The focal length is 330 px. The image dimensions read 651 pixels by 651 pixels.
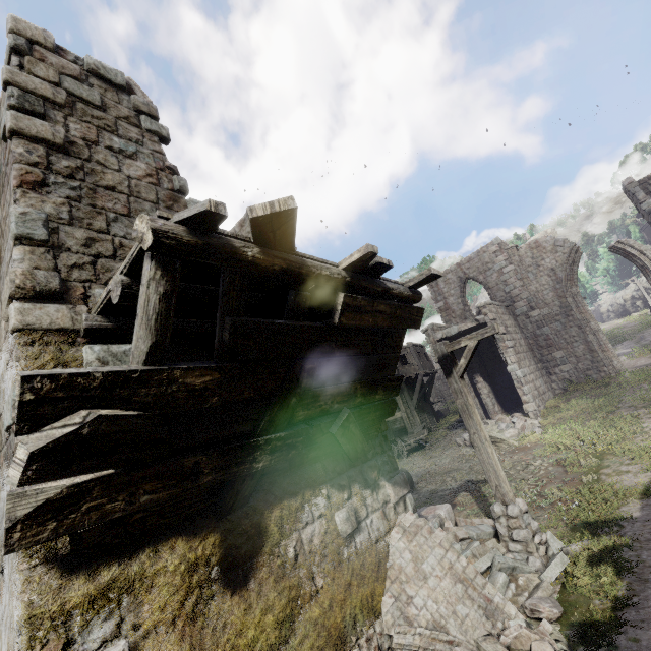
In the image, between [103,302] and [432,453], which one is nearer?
[103,302]

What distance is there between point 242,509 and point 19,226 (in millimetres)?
4329

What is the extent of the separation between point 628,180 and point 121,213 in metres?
29.1

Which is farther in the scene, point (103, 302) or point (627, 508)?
point (627, 508)

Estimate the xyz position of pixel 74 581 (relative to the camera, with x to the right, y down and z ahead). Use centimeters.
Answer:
(-224, 229, 291)

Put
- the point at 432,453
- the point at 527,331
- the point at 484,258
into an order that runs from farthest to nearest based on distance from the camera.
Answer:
the point at 484,258
the point at 527,331
the point at 432,453

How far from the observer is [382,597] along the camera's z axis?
5203mm

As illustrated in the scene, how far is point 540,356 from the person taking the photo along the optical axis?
20.6m

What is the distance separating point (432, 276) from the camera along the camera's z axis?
19.6ft

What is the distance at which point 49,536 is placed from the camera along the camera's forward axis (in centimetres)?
271

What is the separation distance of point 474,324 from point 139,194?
17.9m

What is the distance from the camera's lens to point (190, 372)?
3.27 meters

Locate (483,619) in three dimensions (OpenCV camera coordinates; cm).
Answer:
(247, 459, 508)

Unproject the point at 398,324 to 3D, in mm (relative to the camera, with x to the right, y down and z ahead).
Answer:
(1373, -10, 6145)

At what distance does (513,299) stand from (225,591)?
23.1 meters

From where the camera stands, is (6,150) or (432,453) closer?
(6,150)

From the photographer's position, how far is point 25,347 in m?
3.37

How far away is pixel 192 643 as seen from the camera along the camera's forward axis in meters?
3.29

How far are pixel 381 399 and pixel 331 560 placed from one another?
2.82m

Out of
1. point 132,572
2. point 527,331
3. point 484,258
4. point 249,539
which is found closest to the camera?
point 132,572

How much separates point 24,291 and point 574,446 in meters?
15.1

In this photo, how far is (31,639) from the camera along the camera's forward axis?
102 inches

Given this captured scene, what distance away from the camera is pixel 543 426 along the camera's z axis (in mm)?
14984
